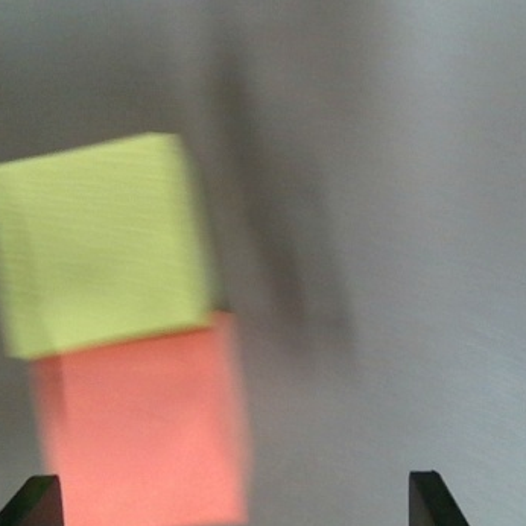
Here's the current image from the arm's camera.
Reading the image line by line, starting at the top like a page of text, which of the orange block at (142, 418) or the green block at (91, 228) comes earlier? The green block
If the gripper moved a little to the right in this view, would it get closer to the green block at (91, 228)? No
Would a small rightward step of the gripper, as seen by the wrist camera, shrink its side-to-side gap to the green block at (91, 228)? No
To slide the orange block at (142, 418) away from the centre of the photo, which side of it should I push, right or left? Right
